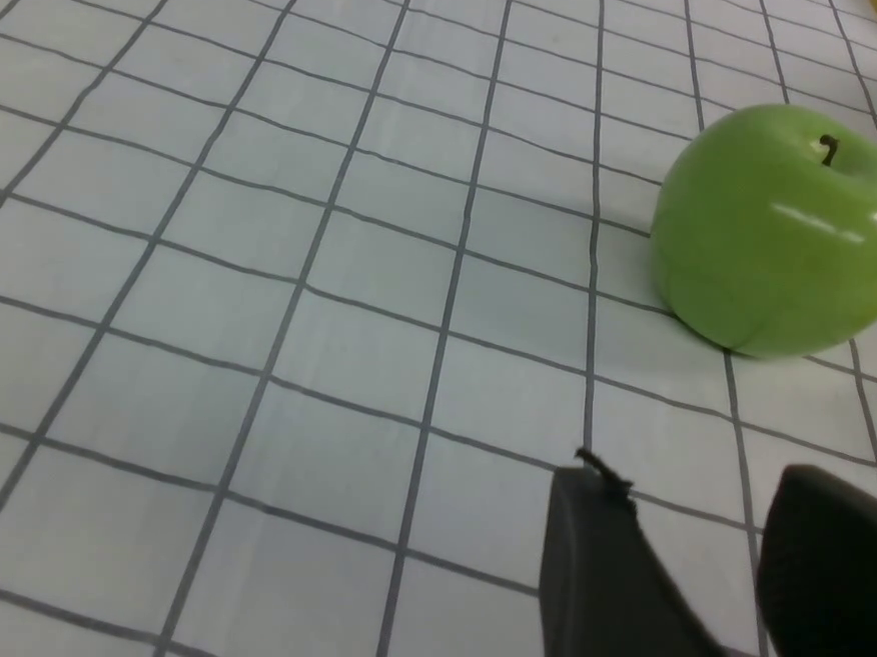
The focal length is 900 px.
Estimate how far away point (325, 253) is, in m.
0.30
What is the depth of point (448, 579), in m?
0.23
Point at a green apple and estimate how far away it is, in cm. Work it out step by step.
Position in the image: (788, 223)
Endpoints: (721, 344), (844, 128)
Size in pixels = sqrt((844 - 721)^2 + (344 - 128)^2) = 249 px
Physical size: about 7.7 cm
Depth = focal length * physical size / size in pixels = 900 * 7.7 / 249 = 27.8 cm
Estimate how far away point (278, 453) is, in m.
0.24
